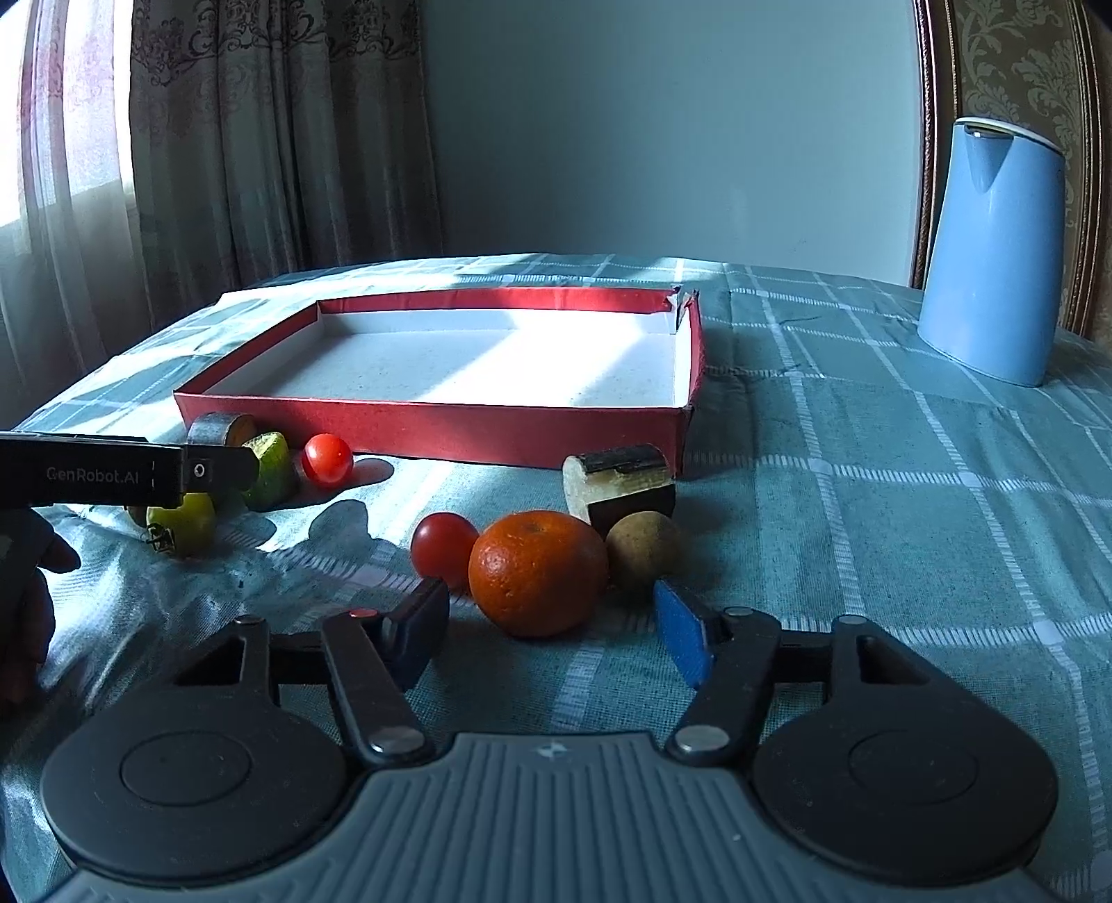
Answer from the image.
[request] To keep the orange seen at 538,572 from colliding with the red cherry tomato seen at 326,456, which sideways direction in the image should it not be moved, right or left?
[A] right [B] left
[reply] B
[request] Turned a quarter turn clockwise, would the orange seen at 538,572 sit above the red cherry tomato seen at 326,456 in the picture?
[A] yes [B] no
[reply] B
